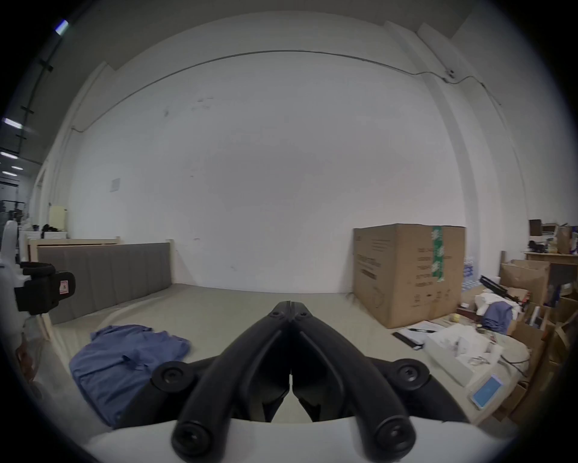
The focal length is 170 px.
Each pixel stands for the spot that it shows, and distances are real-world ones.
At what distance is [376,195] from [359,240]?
44.3 centimetres

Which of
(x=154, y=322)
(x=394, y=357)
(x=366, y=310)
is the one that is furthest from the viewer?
(x=366, y=310)

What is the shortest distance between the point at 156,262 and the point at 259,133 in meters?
1.34

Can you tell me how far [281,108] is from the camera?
1305 millimetres

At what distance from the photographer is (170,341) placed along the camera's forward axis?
0.44 m

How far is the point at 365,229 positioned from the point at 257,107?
141.2cm

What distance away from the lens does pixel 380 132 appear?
4.221 ft

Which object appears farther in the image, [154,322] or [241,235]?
[241,235]

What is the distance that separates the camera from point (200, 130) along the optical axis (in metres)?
1.31

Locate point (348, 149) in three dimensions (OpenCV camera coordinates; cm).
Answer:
(50.1, -69.2, 128.6)

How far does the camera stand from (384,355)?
0.45 metres

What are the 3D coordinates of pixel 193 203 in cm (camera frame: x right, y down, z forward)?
(-80.6, -24.1, 129.9)

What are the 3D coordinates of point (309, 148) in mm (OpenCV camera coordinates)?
(168, -684, 1291)

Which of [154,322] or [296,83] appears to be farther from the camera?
[296,83]

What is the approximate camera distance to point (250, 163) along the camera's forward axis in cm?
129.7

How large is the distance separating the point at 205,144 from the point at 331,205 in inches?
48.78

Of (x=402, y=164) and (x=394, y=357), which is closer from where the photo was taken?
(x=394, y=357)

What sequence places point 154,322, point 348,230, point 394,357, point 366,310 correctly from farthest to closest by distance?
point 348,230 > point 366,310 > point 154,322 > point 394,357

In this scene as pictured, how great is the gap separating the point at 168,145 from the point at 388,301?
217.0 centimetres

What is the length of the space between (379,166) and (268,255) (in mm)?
1199

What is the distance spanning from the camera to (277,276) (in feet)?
4.16

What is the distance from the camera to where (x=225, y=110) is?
131.4 cm

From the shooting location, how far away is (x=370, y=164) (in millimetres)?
1280
